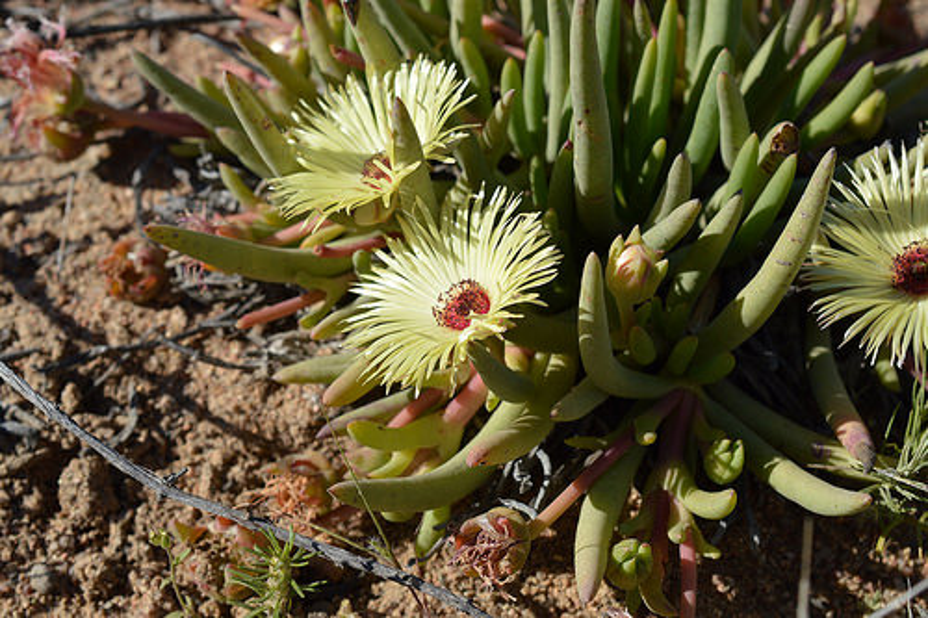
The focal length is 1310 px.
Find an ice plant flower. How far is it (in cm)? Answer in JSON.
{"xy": [448, 286], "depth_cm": 26.9}
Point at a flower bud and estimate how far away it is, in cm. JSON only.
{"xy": [633, 270], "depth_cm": 24.9}
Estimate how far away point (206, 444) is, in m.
0.31
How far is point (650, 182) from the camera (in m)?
0.29
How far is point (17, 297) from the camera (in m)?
0.34
